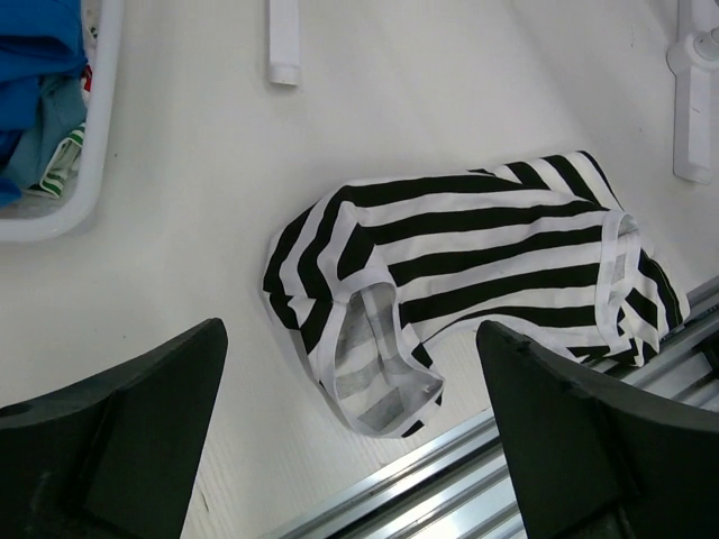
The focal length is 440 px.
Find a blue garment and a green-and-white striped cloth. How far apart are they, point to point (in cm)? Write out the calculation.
Blue garment: at (63, 111), depth ≈ 31.8 cm
Green-and-white striped cloth: at (63, 163), depth ≈ 34.3 cm
Difference in the image plane ≈ 3.6 cm
Depth difference = 34.3 - 31.8 = 2.5 cm
Distance = √(difference in the image plane² + depth difference²) = √(3.6² + 2.5²) = 4.4 cm
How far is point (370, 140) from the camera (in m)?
0.433
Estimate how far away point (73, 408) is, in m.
0.074
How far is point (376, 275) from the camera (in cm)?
31.8
